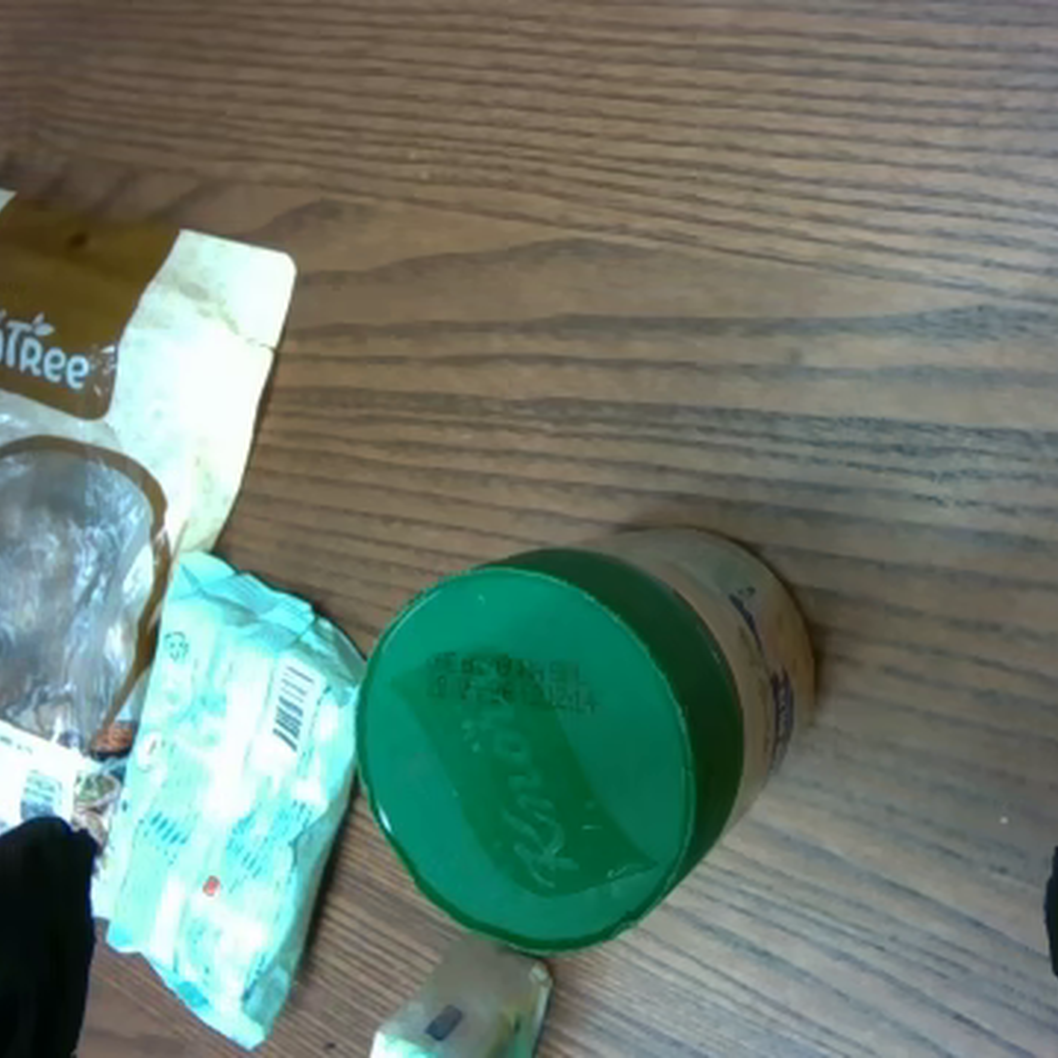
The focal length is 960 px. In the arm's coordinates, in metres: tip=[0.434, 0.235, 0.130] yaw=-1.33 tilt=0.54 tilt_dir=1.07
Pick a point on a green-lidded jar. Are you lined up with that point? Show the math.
Green-lidded jar: pixel (586, 692)
Where the gripper would land: (835, 637)
Offset right in the image ≈ -0.025 m
Offset up in the image ≈ 0.003 m
Image right, in the arm's axes = (cos(yaw), sin(yaw)) = (cos(-1.33), sin(-1.33)) = (0.238, -0.971)
Image up, in the arm's axes = (-sin(yaw), cos(yaw)) = (0.971, 0.238)
Move = offset right * image right + offset up * image up = -0.025 * (0.238, -0.971) + 0.003 * (0.971, 0.238) = (-0.003, 0.025) m
Target = tip + move = (0.434, 0.235) + (-0.003, 0.025) = (0.431, 0.260) m
Length of the move = sqrt((-0.003)^2 + 0.025^2) = 0.025 m
Lined up (within 0.02 m)? 0.025 >= 0.02, so no
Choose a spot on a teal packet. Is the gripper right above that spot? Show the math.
Teal packet: pixel (239, 774)
Where the gripper would land: (835, 637)
Offset right in the image ≈ -0.166 m
Offset up in the image ≈ -0.052 m
Image right, in the arm's axes = (cos(yaw), sin(yaw)) = (cos(-1.33), sin(-1.33)) = (0.238, -0.971)
Image up, in the arm's axes = (-sin(yaw), cos(yaw)) = (0.971, 0.238)
Move = offset right * image right + offset up * image up = -0.166 * (0.238, -0.971) + (-0.052) * (0.971, 0.238) = (-0.090, 0.149) m
Target = tip + move = (0.434, 0.235) + (-0.090, 0.149) = (0.344, 0.384) m
Length of the move = sqrt((-0.090)^2 + 0.149^2) = 0.174 m
Lined up (within 0.02 m)? 0.174 >= 0.02, so no
